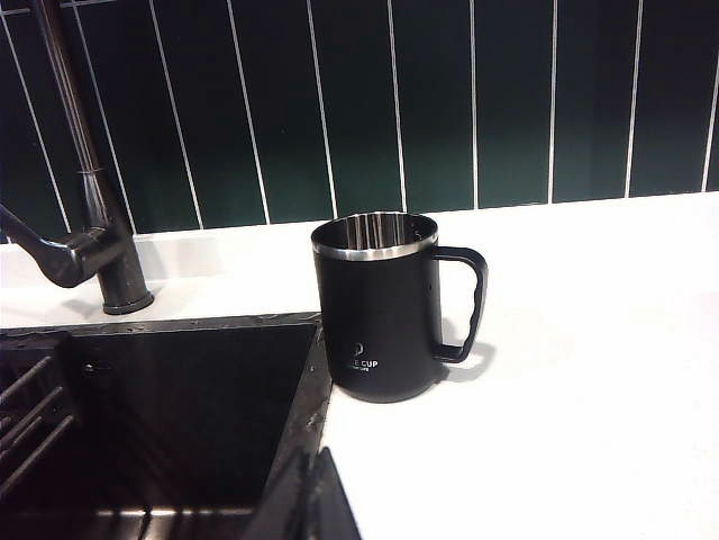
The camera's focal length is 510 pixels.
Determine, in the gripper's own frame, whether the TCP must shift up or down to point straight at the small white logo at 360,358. down
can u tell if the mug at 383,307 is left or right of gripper right
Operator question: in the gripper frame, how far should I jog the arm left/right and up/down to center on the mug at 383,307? right by 1.6 cm / down by 10.6 cm
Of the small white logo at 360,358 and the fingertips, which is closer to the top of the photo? the small white logo at 360,358
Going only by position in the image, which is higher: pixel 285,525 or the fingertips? the fingertips
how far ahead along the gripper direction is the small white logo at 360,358 ~18.9 cm
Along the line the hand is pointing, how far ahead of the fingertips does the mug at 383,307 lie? ~19.7 cm
